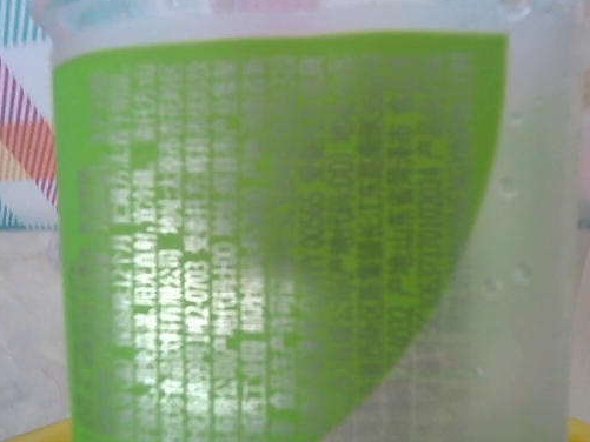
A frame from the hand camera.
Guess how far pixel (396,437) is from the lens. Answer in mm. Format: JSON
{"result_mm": 46}

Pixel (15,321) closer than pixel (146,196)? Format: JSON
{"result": false}

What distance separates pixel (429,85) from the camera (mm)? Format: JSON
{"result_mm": 46}

